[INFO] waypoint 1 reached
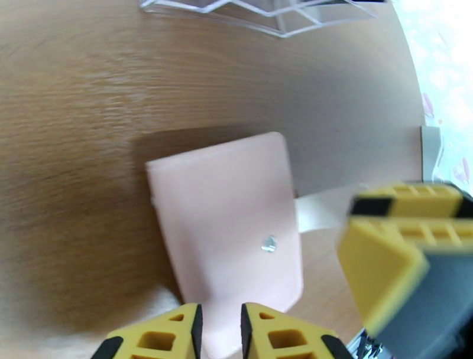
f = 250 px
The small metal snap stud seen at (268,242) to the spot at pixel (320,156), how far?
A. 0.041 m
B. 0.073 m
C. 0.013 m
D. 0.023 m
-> B
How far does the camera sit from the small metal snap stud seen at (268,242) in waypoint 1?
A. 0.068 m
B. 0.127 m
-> B
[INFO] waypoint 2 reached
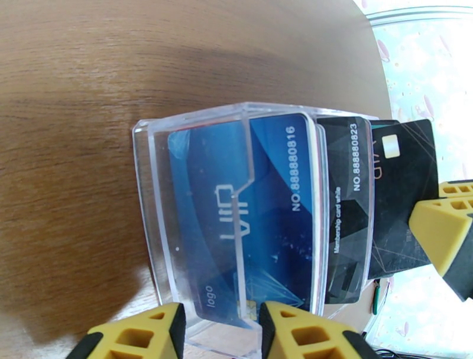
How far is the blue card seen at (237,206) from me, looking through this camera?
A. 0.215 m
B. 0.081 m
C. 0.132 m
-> B
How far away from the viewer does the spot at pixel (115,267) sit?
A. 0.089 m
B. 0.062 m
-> A
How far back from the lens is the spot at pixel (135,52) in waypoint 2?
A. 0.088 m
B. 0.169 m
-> A
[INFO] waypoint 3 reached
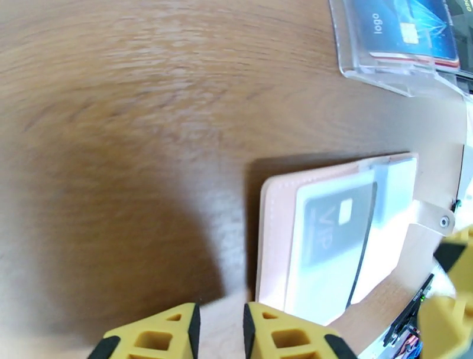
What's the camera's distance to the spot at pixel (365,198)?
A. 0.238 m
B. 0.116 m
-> B
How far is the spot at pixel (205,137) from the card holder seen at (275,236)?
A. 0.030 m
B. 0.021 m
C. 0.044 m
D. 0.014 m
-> C
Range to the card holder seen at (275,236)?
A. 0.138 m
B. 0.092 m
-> B
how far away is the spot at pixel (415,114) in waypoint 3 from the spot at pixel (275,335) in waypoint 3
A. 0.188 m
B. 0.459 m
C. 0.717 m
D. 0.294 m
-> A
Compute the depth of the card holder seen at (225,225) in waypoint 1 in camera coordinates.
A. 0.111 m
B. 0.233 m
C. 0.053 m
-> A
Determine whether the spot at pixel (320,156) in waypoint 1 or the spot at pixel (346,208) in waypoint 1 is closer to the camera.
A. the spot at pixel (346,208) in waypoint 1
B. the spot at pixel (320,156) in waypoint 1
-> A
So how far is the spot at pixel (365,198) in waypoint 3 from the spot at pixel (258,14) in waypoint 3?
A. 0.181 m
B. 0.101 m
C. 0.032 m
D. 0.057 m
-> B
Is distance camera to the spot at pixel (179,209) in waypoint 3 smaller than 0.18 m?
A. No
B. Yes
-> B
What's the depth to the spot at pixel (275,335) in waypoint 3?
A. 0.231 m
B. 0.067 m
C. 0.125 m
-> B
